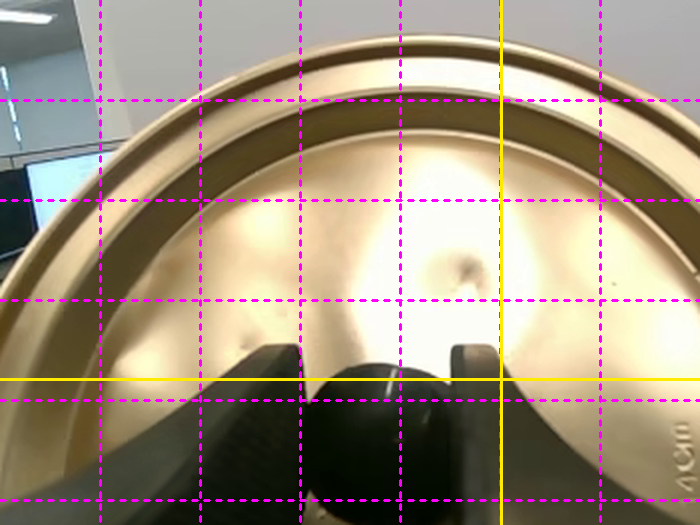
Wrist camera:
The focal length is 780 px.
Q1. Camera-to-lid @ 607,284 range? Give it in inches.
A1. approx. 5.5 inches

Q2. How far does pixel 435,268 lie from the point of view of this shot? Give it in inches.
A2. approx. 5.8 inches

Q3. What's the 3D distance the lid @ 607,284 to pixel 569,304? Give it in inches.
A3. approx. 0.3 inches

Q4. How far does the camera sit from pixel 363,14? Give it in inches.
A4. approx. 26.0 inches

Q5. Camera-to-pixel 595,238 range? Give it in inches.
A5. approx. 5.6 inches

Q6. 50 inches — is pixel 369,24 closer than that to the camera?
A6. yes

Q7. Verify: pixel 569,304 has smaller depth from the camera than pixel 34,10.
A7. yes

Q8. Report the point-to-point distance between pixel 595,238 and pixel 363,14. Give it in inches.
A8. approx. 22.0 inches

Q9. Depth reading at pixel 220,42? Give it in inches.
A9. approx. 28.3 inches

